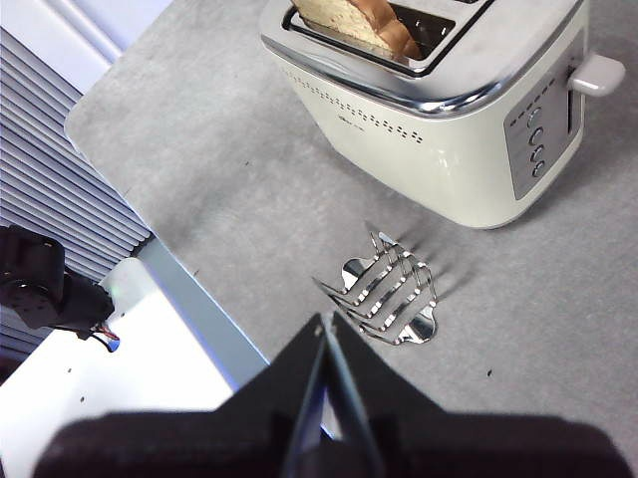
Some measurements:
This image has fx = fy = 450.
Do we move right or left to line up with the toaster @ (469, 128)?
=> right
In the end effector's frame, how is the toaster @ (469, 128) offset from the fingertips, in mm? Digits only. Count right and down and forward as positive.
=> (89, -33, 184)
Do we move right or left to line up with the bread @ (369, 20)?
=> right
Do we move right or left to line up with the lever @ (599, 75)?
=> right
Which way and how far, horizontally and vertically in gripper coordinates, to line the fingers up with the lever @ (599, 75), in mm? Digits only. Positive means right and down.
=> (172, -65)
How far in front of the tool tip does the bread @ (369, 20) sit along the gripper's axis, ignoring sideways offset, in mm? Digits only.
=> 238
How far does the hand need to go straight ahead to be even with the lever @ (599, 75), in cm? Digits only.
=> 19.9
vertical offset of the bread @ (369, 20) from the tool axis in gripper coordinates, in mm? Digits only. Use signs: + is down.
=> -99
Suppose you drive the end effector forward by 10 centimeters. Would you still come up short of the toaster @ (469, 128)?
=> yes
